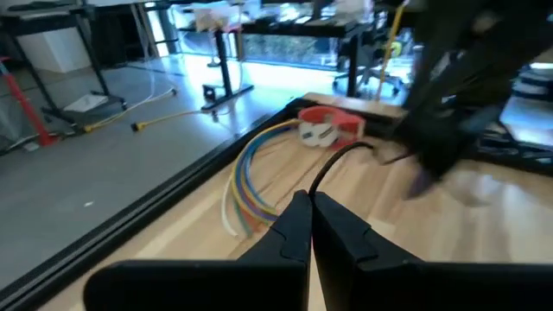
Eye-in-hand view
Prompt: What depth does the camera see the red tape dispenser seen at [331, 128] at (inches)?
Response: around 21.7 in

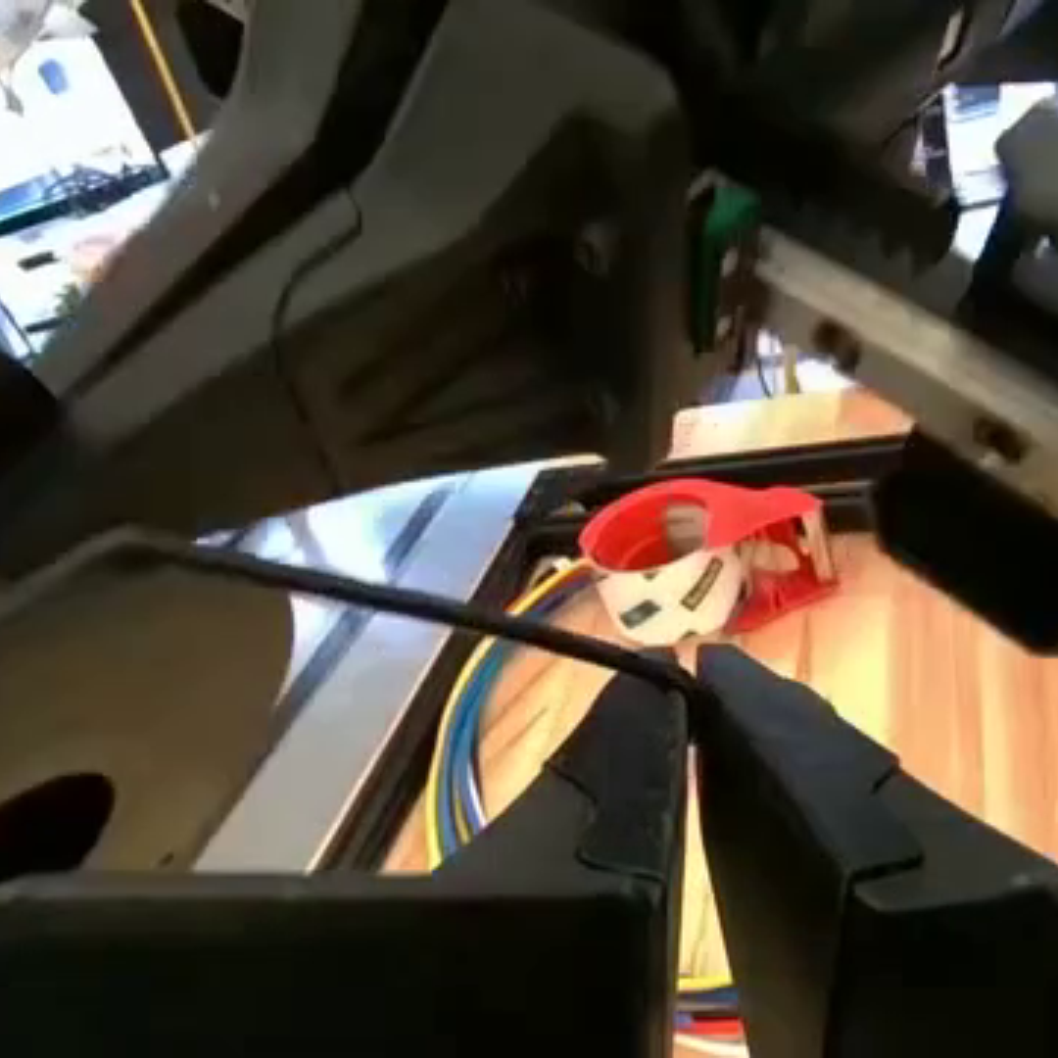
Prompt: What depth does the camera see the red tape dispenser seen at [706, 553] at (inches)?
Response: around 19.5 in

